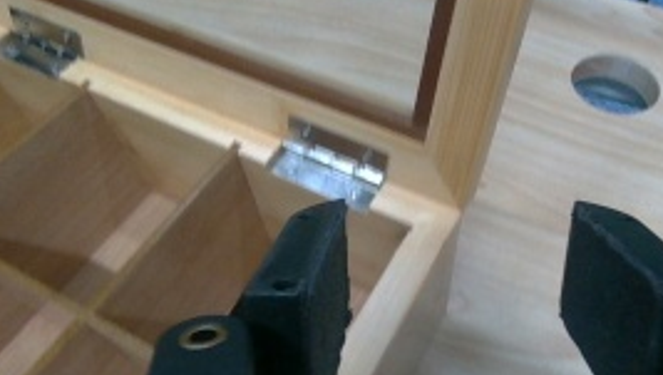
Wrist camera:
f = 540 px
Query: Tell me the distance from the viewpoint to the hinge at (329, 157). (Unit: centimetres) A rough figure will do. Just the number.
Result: 18
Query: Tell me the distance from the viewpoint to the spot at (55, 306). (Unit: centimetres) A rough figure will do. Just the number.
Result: 16
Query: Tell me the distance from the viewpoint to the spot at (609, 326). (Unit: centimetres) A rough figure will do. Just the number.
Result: 8
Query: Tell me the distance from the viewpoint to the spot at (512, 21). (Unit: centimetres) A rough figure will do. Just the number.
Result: 14
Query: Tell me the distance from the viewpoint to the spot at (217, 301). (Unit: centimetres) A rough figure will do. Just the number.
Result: 22
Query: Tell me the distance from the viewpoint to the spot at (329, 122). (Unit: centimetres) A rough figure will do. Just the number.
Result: 18
